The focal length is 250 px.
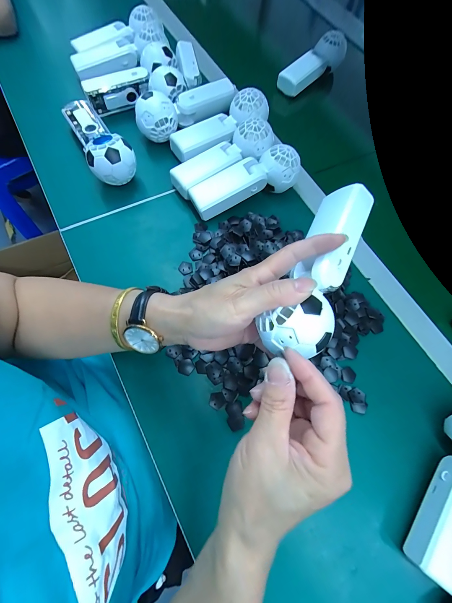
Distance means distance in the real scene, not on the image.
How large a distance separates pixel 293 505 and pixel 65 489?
0.152 metres

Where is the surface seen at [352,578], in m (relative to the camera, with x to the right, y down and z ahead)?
(0.120, 0.261, 0.236)

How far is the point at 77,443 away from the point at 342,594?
27.5 cm

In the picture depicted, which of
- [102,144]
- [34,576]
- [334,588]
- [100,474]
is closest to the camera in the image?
[34,576]

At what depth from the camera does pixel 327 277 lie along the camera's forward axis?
21.0 cm

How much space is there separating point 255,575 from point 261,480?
0.062 m

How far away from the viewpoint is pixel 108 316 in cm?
22.4

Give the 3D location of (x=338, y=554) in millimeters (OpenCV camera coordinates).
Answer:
(108, 243, 241)

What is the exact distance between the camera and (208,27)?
0.791 m

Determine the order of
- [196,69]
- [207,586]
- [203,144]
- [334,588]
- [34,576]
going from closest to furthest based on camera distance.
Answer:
1. [34,576]
2. [207,586]
3. [334,588]
4. [203,144]
5. [196,69]

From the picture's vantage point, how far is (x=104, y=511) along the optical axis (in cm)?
19.0

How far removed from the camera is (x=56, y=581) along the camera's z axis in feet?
0.482

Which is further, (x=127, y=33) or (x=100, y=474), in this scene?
(x=127, y=33)

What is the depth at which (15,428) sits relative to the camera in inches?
6.04

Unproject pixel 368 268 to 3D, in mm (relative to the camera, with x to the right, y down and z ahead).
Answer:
(207, -48, 364)

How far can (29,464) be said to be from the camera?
0.505 feet

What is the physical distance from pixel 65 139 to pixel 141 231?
0.589 m

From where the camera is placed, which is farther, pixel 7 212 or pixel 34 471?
pixel 7 212

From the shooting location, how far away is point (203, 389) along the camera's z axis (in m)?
0.288

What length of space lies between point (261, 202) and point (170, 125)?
182 millimetres

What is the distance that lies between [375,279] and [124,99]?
49.5 centimetres

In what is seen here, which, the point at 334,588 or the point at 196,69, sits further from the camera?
the point at 196,69

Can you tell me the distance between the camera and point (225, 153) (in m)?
0.378
